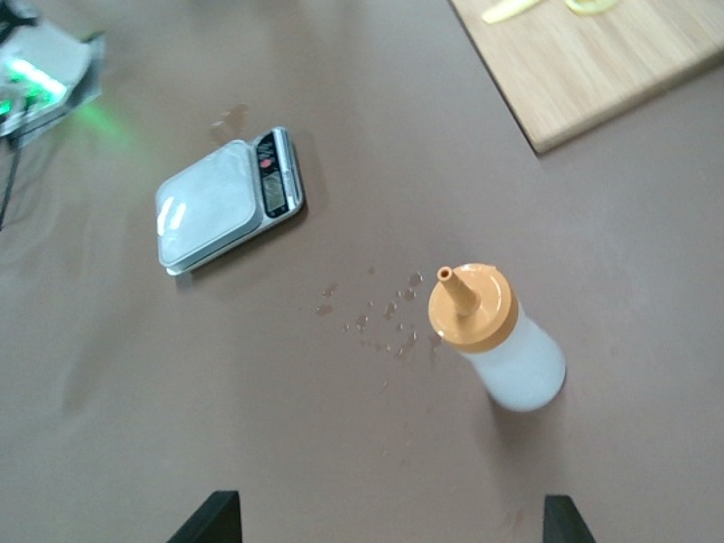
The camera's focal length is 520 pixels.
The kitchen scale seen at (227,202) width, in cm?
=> about 20.3cm
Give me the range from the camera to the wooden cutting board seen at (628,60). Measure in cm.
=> about 50.8cm
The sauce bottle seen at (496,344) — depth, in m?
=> about 0.314m
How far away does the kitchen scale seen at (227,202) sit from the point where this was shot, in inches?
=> about 24.6in
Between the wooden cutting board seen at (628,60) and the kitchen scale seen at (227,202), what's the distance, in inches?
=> about 18.5in
